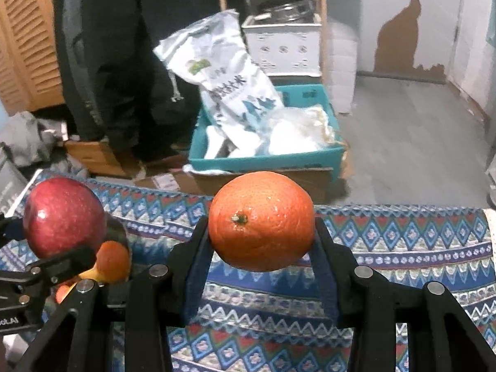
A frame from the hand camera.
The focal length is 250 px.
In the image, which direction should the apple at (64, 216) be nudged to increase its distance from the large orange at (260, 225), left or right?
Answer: left
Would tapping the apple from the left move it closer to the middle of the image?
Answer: yes
